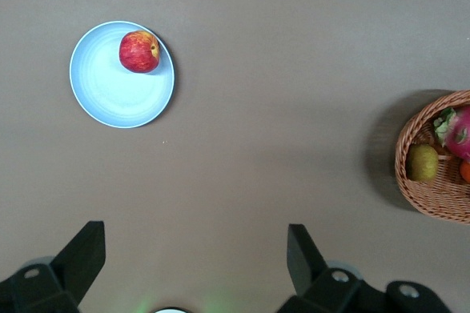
tool-frame move to the apple (cm): left 11.9, up 14.7 and forward 37.1
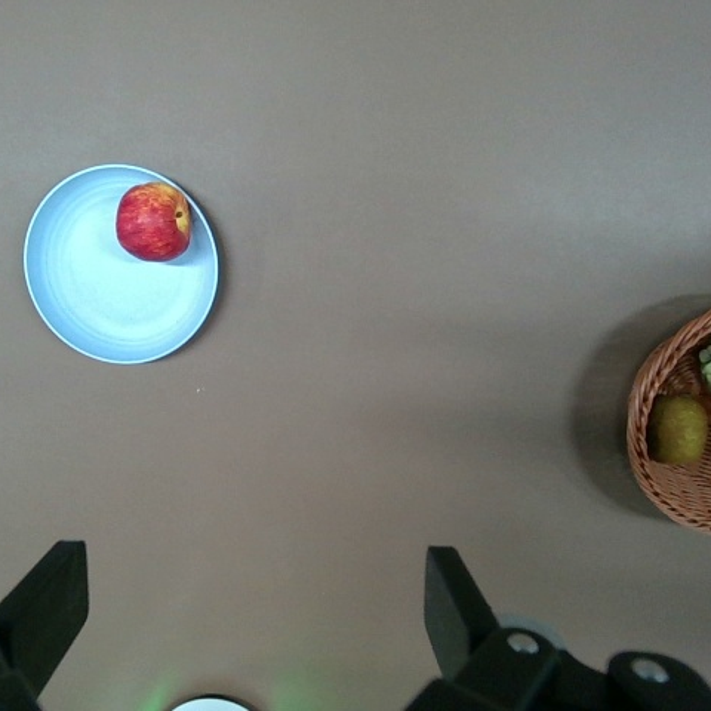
tool-frame move to the apple (cm): left 11.8, up 16.9 and forward 36.7
